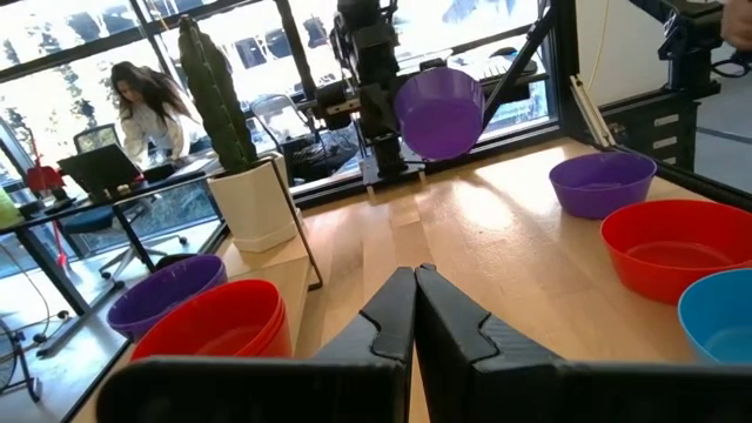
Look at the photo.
need width of the purple bowl seen at 440,101
Answer in mm. -> roughly 108 mm
farther from camera: the red bowl seen at 677,240 or the blue bowl seen at 717,300? -> The red bowl is the more distant one.
If you stretched a string from the red bowl seen at 677,240 straight to the blue bowl seen at 717,300, how long would it be (mm)? -> My estimate is 126 mm.
